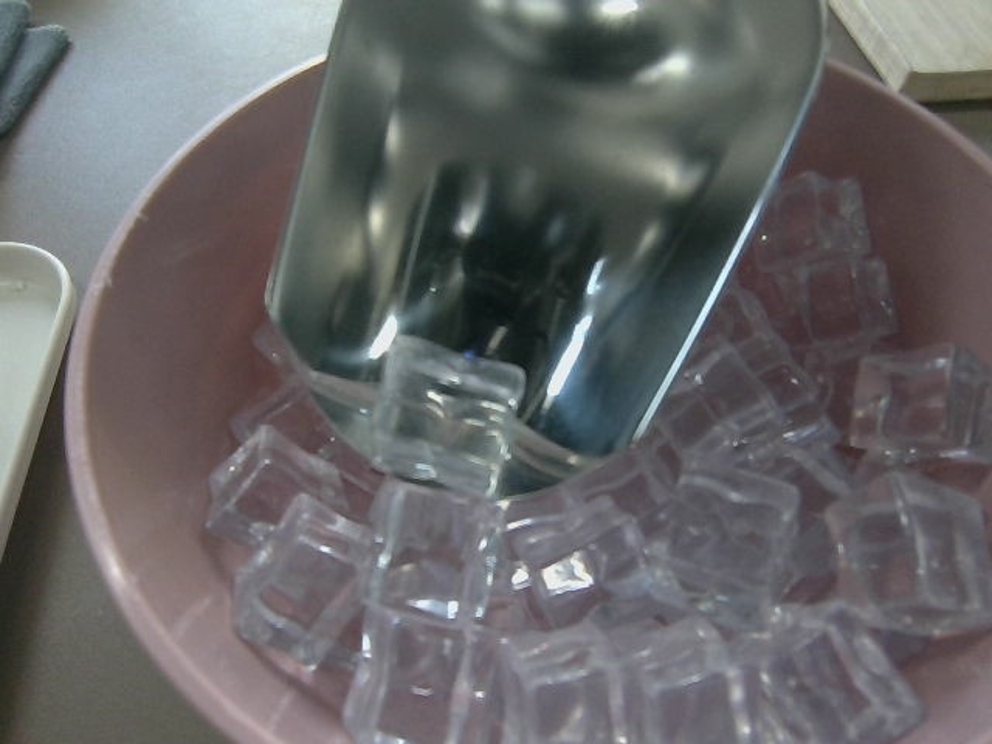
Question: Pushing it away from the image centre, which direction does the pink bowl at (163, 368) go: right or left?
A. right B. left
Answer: B

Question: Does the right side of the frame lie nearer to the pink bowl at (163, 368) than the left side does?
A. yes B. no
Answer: B

